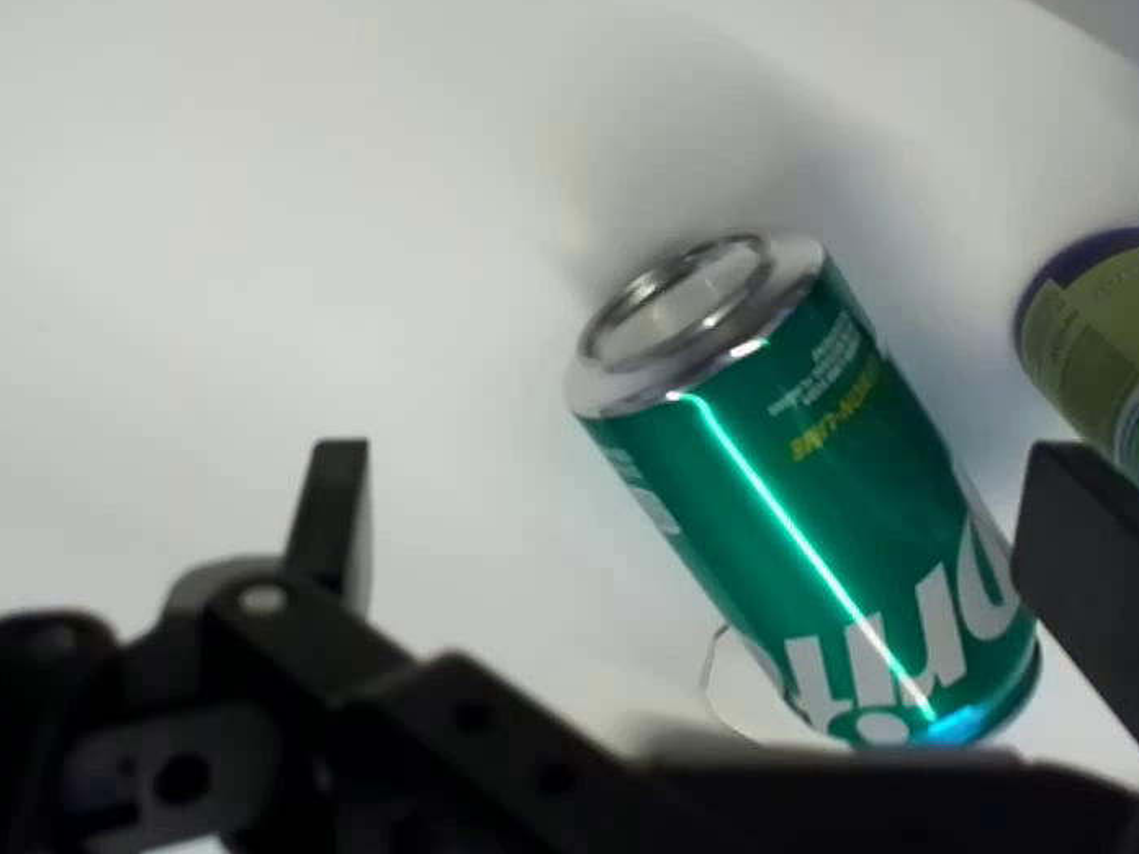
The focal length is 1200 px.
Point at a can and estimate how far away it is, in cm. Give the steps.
Pixel: (801, 494)
Edges: (700, 585), (932, 421)
Size in pixels = sqrt((932 - 700)**2 + (585 - 421)**2) = 284 px
True size ~ 5.9 cm
Depth = focal length * true size / size in pixels = 1200 * 5.9 / 284 = 24.9 cm
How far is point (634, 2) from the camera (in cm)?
28.2
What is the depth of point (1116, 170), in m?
0.297
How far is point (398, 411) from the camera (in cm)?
33.2
